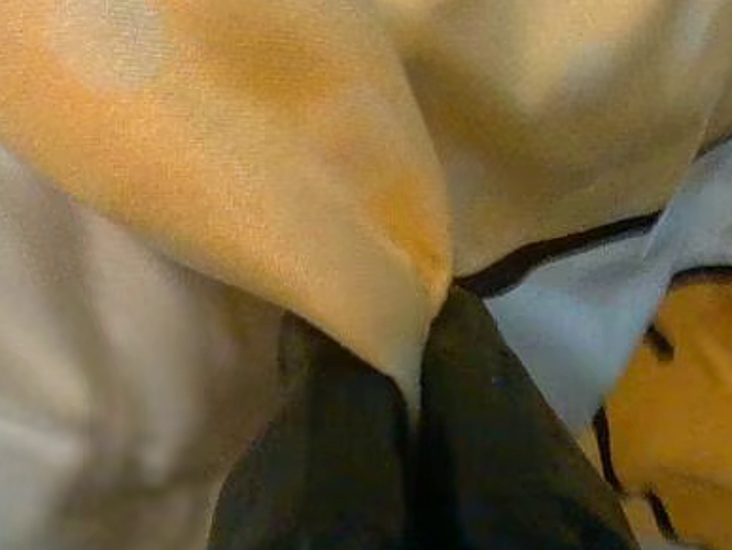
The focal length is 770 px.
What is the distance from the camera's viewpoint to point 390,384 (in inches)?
2.69

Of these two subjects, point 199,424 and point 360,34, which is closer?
point 360,34

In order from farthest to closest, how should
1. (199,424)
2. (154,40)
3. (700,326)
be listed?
1. (700,326)
2. (199,424)
3. (154,40)

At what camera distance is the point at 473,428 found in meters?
0.066

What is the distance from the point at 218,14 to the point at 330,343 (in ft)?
0.098

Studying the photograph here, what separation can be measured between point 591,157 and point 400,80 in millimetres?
42

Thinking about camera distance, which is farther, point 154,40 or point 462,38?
point 462,38

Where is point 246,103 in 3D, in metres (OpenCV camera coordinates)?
(-0.010, -0.015, 0.065)

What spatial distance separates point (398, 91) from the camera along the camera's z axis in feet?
0.236

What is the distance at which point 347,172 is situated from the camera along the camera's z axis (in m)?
0.070

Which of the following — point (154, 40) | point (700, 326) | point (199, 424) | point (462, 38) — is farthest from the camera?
point (700, 326)

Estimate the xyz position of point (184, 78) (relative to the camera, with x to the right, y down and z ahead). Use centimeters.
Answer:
(-1.5, -1.6, 6.3)

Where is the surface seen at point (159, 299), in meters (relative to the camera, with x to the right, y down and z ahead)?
(-0.025, 0.003, 0.092)

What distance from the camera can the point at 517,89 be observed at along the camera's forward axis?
9.0 centimetres

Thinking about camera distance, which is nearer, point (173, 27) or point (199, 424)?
point (173, 27)

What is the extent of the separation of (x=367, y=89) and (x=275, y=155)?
1.1 cm

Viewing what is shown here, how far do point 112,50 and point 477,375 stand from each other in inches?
1.63

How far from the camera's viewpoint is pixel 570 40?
90 millimetres

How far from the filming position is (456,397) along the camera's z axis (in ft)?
0.221

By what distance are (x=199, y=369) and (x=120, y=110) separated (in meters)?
0.046

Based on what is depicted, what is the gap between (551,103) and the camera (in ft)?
0.306

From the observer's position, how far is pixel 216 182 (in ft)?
0.211
